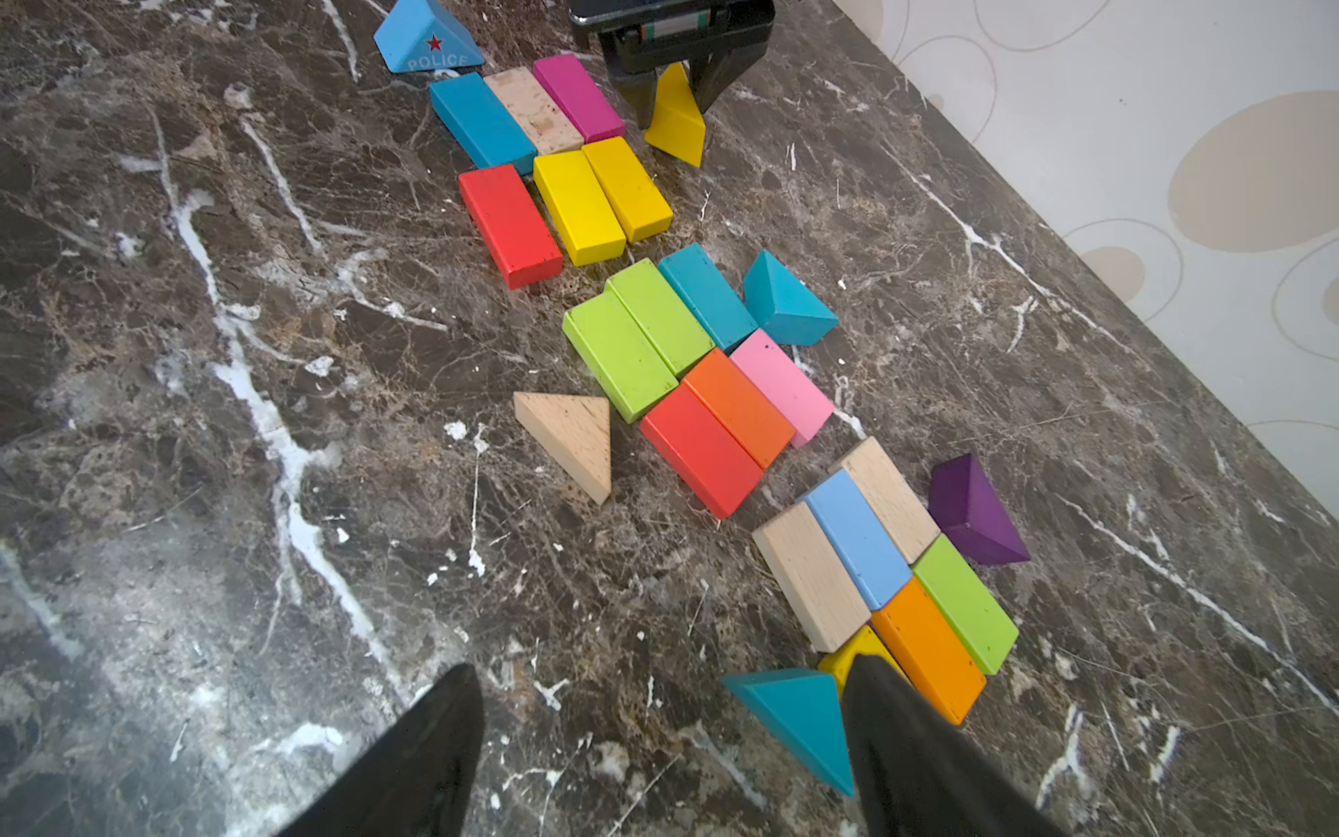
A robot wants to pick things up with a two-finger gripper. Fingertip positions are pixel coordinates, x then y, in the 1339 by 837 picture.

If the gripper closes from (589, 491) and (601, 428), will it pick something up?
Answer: No

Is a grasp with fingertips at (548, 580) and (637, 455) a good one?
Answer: No

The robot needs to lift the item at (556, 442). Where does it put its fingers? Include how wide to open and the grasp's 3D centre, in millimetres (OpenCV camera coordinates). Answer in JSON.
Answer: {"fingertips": [[531, 501], [617, 389]], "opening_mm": 66, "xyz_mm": [-42, 11, 221]}

